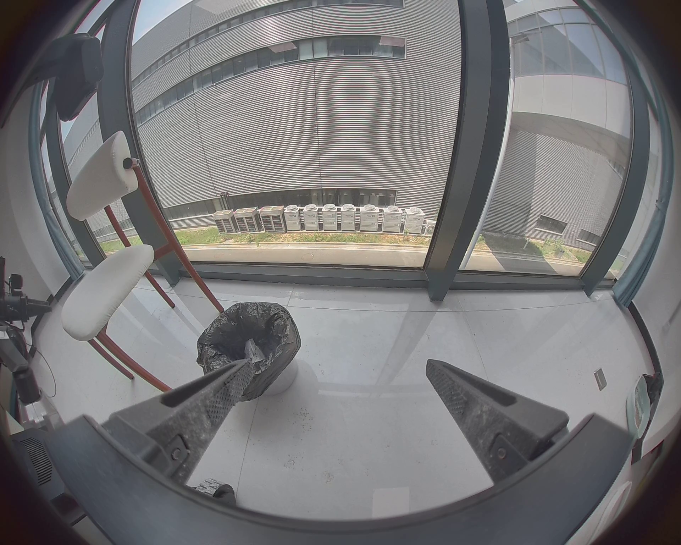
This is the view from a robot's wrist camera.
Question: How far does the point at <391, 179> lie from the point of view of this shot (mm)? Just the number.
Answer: 622

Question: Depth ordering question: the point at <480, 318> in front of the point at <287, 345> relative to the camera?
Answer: No.

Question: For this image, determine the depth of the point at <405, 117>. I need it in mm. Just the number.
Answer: 475

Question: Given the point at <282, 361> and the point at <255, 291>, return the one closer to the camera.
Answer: point at <282, 361>

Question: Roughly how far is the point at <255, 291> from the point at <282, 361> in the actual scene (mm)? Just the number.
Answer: 564

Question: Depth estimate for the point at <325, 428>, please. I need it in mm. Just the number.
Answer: 436

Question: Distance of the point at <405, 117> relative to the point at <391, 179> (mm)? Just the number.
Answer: 226

